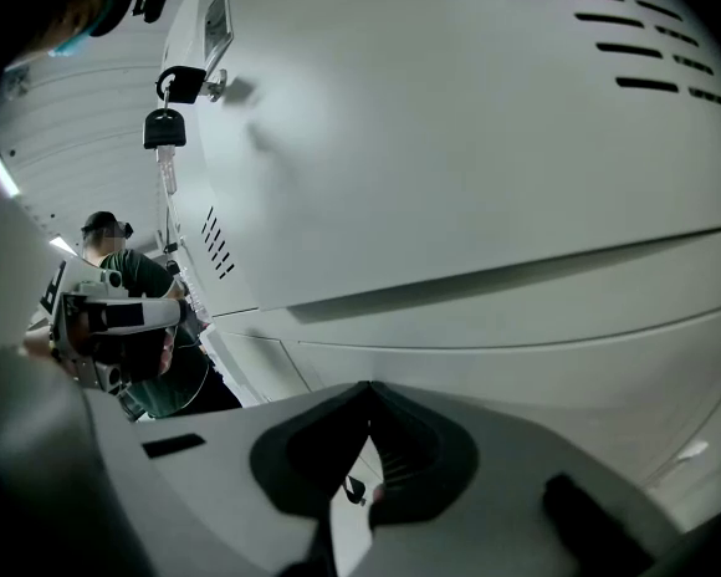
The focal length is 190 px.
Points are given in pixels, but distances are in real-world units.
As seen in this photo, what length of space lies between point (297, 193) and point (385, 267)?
0.145 feet

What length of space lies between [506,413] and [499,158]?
0.386 feet

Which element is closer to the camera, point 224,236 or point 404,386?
point 404,386

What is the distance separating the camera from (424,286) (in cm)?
6.3

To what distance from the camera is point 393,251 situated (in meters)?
0.057

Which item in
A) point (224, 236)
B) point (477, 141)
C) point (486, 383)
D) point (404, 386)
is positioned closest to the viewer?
point (477, 141)

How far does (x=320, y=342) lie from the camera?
0.381 ft

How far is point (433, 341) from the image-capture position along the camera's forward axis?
0.069 metres

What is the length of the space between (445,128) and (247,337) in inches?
9.86

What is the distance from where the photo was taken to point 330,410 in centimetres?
7.4

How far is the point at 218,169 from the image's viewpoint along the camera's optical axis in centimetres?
8.7

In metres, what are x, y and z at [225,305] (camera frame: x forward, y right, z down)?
(0.211, -0.172, 0.021)

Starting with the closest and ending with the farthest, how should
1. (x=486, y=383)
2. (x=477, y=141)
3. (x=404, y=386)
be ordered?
(x=477, y=141)
(x=486, y=383)
(x=404, y=386)

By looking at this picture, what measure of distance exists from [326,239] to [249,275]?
0.070 m

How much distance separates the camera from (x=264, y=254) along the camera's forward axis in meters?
0.091

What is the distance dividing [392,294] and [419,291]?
1.1 cm

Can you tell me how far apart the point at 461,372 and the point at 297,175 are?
0.100m

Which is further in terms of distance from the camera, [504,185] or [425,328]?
[425,328]

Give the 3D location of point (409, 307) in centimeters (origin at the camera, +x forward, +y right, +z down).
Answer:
(6.9, 1.8, 0.7)

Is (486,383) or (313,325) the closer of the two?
(486,383)

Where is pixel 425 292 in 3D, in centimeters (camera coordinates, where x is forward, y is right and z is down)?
(6.3, 2.3, 0.2)

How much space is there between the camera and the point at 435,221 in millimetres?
47

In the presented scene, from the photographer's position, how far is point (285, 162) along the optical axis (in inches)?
2.46
